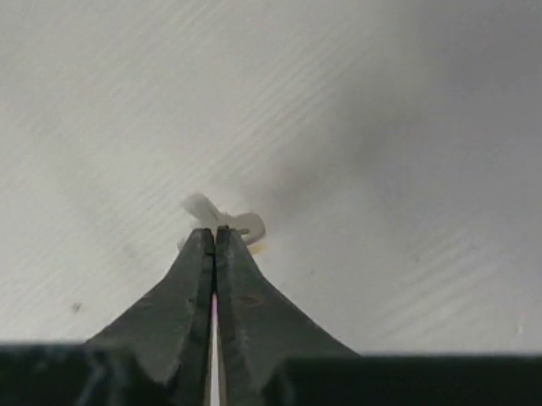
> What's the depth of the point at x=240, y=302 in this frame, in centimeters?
9.6 centimeters
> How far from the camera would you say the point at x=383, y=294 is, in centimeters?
22.4 centimeters
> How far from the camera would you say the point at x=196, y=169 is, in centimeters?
22.6 centimeters
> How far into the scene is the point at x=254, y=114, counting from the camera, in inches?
8.6 inches
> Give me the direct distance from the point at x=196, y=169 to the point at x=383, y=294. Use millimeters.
84 millimeters
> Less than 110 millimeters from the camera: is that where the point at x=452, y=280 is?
No
